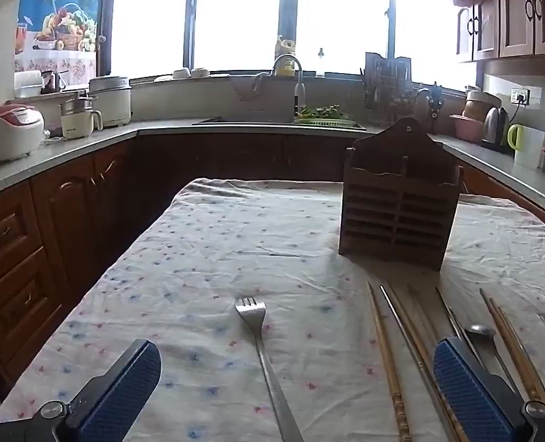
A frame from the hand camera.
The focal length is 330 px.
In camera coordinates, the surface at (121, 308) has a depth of 1.0 feet.
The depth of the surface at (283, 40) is 5.9 feet.
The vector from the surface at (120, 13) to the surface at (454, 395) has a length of 9.0 feet.
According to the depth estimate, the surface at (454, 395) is 0.3 feet from the camera.
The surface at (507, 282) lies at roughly 1.2 feet from the camera.
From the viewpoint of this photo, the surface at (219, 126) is 4.6 feet away.
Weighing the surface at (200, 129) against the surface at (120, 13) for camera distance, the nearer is the surface at (200, 129).
